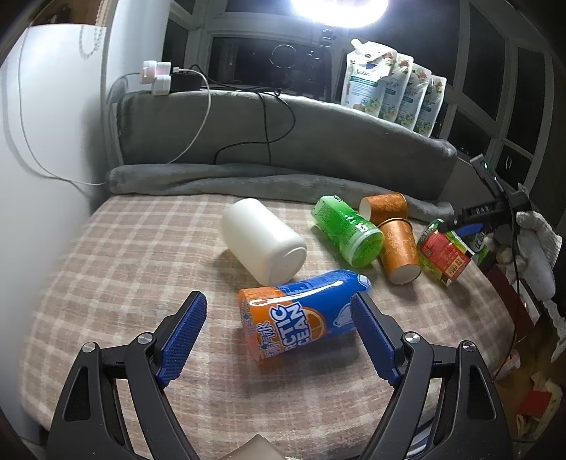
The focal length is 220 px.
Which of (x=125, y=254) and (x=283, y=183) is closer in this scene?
(x=125, y=254)

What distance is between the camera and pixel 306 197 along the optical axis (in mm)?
426

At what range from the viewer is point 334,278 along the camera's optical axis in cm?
19.8

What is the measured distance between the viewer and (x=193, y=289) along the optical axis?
234mm

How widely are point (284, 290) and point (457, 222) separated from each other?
10.64 inches

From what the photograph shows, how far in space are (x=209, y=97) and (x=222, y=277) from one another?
12.51 inches

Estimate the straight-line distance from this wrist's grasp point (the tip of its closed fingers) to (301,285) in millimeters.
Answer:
65

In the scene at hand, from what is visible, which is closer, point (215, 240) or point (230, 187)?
point (215, 240)

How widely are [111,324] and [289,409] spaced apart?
20.1 centimetres

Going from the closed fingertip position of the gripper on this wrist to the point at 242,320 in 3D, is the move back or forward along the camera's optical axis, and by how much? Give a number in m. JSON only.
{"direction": "forward", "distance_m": 0.071}

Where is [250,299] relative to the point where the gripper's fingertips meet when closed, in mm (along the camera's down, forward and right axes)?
(16, 35, -22)

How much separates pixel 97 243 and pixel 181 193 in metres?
0.189

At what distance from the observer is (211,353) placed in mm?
179

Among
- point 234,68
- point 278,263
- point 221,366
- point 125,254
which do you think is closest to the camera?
point 221,366

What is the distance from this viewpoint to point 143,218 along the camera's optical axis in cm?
32.0

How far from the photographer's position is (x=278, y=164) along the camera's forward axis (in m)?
0.429

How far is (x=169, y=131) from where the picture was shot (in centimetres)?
36.2

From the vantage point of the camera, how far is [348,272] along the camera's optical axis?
209mm

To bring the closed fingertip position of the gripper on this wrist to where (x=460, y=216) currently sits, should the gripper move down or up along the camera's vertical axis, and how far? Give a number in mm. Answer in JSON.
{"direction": "up", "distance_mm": 62}

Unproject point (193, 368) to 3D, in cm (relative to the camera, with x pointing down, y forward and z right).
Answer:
(12.3, 16.3, -7.9)

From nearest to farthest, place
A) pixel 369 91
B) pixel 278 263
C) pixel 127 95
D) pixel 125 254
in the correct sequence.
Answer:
1. pixel 278 263
2. pixel 125 254
3. pixel 127 95
4. pixel 369 91

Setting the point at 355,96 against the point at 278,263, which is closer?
the point at 278,263

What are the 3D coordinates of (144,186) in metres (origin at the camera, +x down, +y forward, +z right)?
(-0.097, 0.364, -0.266)

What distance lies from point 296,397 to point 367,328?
4.97 inches

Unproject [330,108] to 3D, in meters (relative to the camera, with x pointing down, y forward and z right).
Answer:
(-0.248, 0.367, 0.100)

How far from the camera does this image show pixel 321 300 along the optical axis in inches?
6.95

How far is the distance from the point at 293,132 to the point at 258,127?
2.63 inches
